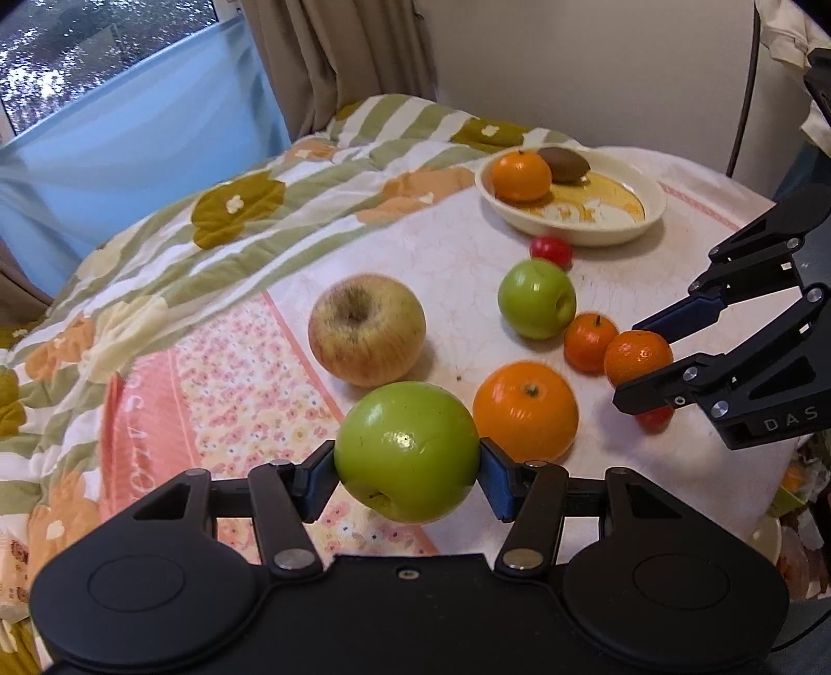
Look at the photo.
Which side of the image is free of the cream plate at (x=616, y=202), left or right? Left.
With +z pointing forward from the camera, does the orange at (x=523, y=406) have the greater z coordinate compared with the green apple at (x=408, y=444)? Yes.
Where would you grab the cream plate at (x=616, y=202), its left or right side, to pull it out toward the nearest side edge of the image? Right.
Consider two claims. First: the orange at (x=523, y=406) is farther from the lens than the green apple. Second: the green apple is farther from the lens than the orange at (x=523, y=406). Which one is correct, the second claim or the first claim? The first claim.
